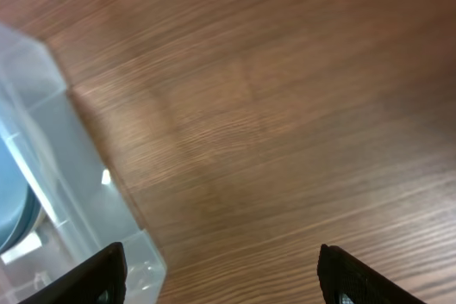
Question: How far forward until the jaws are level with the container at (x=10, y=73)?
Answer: 18.9cm.

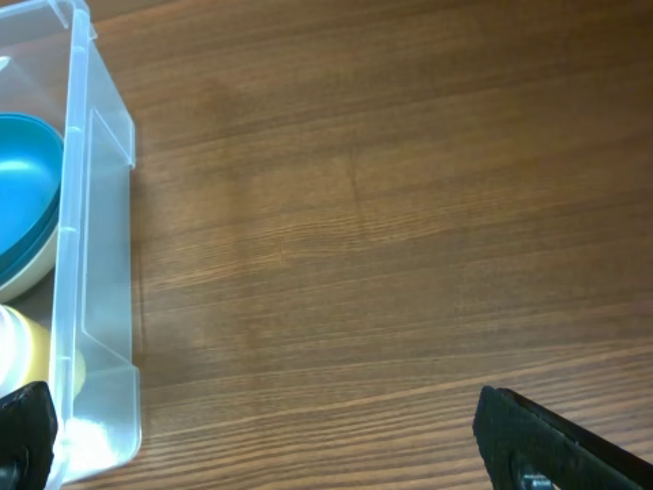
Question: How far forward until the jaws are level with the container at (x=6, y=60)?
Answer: 36.3cm.

